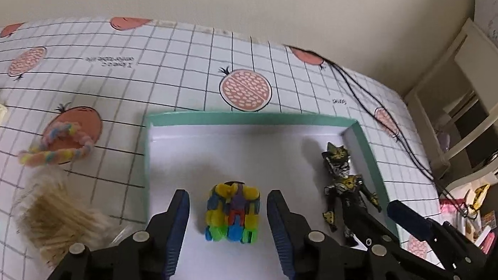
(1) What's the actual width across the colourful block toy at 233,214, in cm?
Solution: 3.7 cm or so.
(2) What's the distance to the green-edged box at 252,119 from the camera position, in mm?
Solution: Roughly 200 mm from the viewpoint.
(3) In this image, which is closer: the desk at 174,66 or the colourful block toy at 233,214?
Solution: Should be the colourful block toy.
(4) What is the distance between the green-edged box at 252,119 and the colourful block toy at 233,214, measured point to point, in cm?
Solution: 9.6 cm
